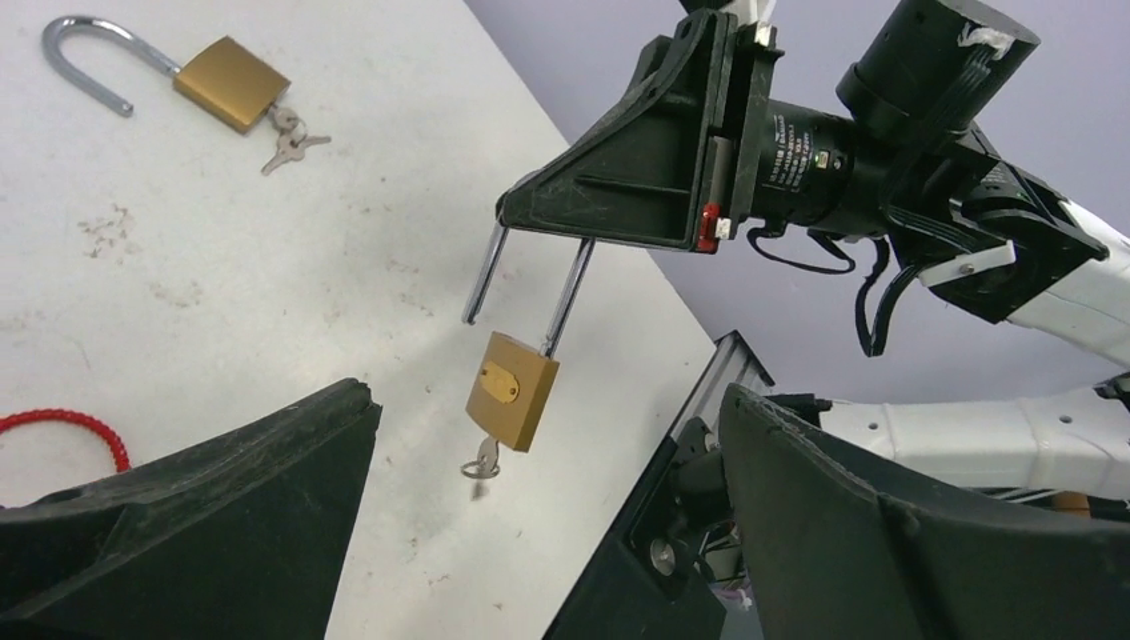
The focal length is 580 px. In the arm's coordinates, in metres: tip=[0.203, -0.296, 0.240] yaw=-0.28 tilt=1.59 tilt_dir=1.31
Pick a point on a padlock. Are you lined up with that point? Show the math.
Padlock: pixel (225, 79)
Spot straight below the gripper: (245, 584)
Error right in the picture ≈ -0.132 m
Error up in the picture ≈ 0.299 m
Picture right, in the arm's axes = (cos(yaw), sin(yaw)) = (cos(-0.28), sin(-0.28)) = (0.961, -0.276)
Picture up, in the arm's axes = (-sin(yaw), cos(yaw)) = (0.276, 0.961)
Move = error right · picture right + error up · picture up = -0.132 · (0.961, -0.276) + 0.299 · (0.276, 0.961) = (-0.044, 0.324) m
New position = tip + move = (0.203, -0.296) + (-0.044, 0.324) = (0.159, 0.028) m
Length of the move = √((-0.044)² + 0.324²) = 0.327 m
Lined up (within 0.02 m)? 0.327 ≥ 0.02, so no
